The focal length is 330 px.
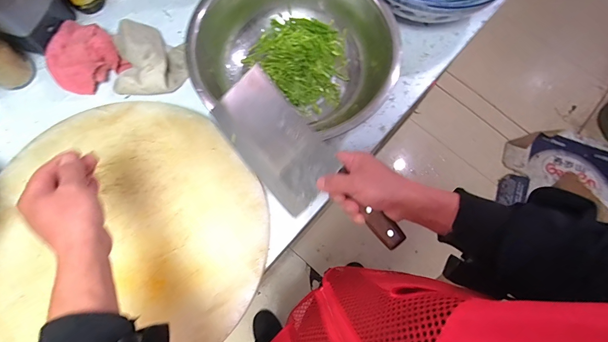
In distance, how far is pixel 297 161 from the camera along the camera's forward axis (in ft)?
1.504

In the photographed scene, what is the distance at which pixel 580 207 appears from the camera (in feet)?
1.148

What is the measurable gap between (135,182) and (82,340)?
331 mm

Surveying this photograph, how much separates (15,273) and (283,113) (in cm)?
50.0

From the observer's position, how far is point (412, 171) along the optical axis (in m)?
1.539

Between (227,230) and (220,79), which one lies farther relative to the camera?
(220,79)

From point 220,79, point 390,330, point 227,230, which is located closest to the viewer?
point 390,330

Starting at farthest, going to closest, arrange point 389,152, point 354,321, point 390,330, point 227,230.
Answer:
point 389,152, point 227,230, point 354,321, point 390,330

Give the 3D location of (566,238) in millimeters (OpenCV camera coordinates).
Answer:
(267, 68, 328)

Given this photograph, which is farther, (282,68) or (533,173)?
(533,173)

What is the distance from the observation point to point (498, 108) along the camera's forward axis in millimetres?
1644

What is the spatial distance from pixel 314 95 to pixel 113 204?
408 mm

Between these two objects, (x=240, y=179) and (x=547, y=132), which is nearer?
(x=240, y=179)

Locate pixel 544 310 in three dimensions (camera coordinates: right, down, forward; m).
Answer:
(0.175, 0.102, 0.236)

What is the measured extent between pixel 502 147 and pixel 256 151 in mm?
1542

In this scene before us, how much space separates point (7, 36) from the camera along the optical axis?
0.617m

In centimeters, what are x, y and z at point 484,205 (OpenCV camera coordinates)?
(21.7, 4.2, 38.8)

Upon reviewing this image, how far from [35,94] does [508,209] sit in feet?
2.774

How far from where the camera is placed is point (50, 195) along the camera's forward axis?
1.101 ft

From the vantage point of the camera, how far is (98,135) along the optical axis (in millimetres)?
581

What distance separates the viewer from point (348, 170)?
43.4 centimetres

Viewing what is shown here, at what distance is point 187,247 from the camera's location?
1.768 feet

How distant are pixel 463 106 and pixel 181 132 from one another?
1493mm
